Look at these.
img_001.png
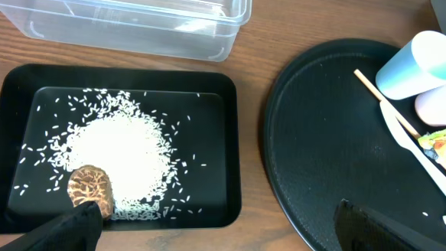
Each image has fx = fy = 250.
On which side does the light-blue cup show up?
Right
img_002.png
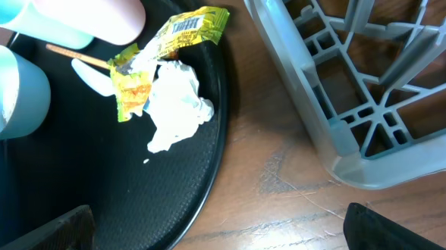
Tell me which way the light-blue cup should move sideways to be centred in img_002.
Right
